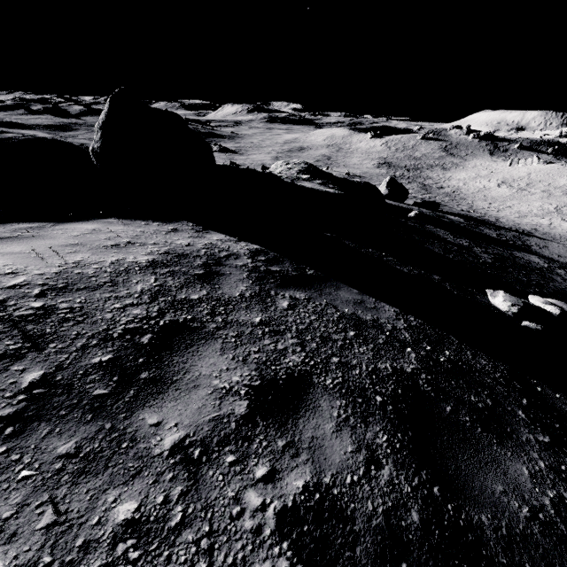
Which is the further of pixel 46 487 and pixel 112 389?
pixel 112 389

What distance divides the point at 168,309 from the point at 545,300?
380 inches

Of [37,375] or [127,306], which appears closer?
[37,375]

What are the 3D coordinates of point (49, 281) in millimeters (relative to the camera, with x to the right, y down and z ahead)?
(-2213, -21, 2678)

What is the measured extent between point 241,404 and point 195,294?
1.54 m

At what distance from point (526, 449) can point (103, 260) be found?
4630 millimetres

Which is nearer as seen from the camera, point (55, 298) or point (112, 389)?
point (112, 389)

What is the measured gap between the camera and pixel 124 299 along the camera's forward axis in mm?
2736

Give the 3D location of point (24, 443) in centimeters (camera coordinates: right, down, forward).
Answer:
(-130, 80, 142)

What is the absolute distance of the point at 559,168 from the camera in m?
65.8

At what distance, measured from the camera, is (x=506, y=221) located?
35250 millimetres

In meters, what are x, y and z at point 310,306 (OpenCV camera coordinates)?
(0.35, 0.30, 3.63)

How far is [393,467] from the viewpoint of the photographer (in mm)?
1854

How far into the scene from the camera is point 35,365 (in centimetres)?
183

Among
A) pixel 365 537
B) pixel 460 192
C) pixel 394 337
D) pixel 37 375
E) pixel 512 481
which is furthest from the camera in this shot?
pixel 460 192

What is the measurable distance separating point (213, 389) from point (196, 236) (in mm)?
3786

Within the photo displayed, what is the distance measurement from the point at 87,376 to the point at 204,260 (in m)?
2.41

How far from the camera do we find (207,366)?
2.22 metres

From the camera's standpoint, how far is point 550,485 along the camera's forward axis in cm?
215

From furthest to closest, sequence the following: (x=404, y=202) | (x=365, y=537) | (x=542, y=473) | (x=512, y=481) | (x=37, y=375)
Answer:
1. (x=404, y=202)
2. (x=542, y=473)
3. (x=512, y=481)
4. (x=37, y=375)
5. (x=365, y=537)

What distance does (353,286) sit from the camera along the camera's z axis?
189 inches

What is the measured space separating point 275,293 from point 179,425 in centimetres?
219

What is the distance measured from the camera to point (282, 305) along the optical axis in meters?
3.47
